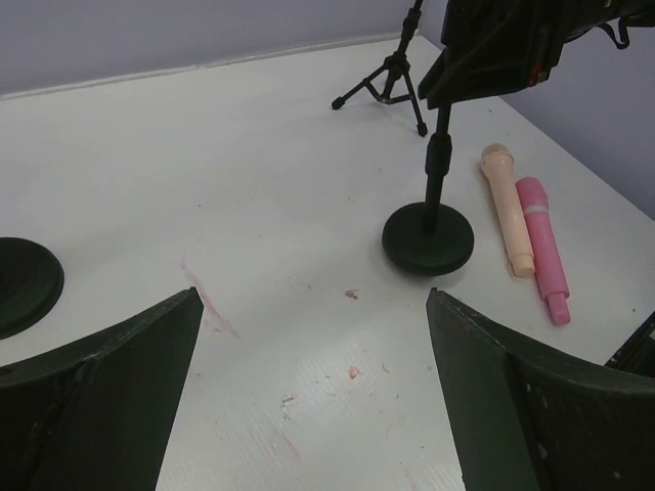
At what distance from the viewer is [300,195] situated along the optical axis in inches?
21.35

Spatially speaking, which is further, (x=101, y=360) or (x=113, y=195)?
(x=113, y=195)

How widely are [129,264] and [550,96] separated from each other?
0.797m

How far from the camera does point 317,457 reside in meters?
0.359

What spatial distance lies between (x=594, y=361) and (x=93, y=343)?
1.824ft

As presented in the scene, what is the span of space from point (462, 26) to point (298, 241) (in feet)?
0.940

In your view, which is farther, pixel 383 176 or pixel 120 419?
pixel 383 176

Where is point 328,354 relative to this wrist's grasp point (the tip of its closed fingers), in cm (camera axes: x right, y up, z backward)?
(0.4, -9.0, -27.0)

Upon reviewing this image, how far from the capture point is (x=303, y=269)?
47.4 centimetres

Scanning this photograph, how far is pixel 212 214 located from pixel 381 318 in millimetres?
240

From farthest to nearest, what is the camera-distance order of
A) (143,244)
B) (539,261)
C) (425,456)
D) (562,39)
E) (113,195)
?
(539,261) > (113,195) > (143,244) > (425,456) > (562,39)

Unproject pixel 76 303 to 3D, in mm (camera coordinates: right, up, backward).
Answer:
(-252, -53, -394)

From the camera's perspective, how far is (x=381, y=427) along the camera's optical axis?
386 millimetres

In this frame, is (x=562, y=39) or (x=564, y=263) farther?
(x=564, y=263)

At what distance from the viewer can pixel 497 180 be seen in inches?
23.90

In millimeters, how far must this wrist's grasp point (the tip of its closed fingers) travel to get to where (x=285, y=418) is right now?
265

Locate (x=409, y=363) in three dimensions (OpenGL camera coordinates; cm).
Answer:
(8.6, -12.2, -43.2)

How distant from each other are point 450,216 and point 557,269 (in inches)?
6.30

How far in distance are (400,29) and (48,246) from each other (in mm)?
840

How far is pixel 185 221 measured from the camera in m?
0.479

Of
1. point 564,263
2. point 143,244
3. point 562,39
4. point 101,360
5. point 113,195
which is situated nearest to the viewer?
point 101,360

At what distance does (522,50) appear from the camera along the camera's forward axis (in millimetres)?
313

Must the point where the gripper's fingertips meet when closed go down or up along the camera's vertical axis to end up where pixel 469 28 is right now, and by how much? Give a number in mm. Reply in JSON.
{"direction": "up", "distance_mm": 194}

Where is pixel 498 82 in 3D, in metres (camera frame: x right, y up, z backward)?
(0.141, 0.141, -0.333)

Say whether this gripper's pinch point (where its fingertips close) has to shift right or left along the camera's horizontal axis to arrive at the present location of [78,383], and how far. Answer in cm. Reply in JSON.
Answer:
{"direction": "left", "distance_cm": 4.3}

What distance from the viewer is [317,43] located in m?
0.793

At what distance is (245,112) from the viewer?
622mm
